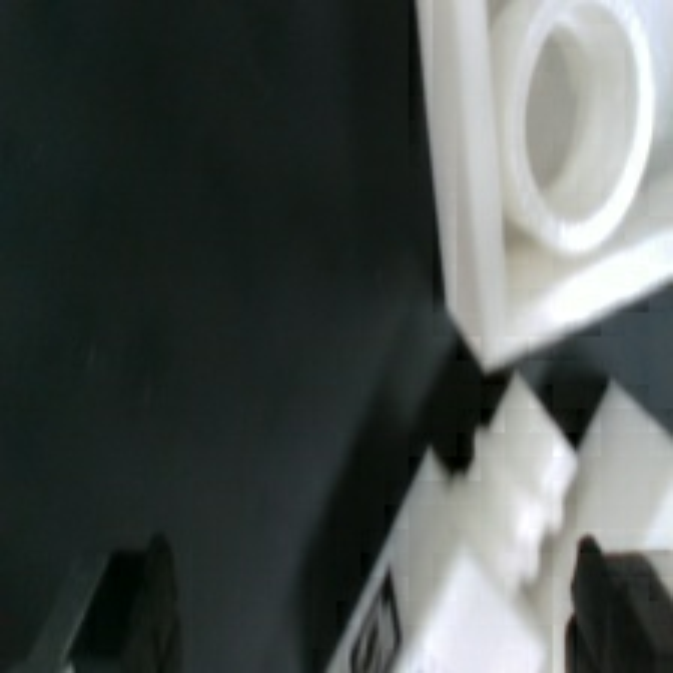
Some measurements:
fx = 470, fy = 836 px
Can you estimate how far the white tagged leg at [506, 527] is from the surface at [389, 142]? Answer in a sentence. The surface at [389, 142] and the white tagged leg at [506, 527] are 6.4 cm apart.
Is it more than 7 cm from the camera to the surface at [593, 356]? Yes.
Give me the range from the camera to the white tagged leg at [506, 527]. Answer in a sentence. The white tagged leg at [506, 527] appears at a camera distance of 12.2 cm.
Please verify whether the lens is less than 30 cm from the surface at [446, 581]. Yes.
Tell me the distance from the viewpoint to the surface at [389, 142]. Answer in a sentence. In this image, the depth of the surface at [389, 142] is roughly 12.7 cm.
camera to the surface at [4, 268] distance pls
Answer in a sentence. The distance from the camera to the surface at [4, 268] is 12.3 cm.
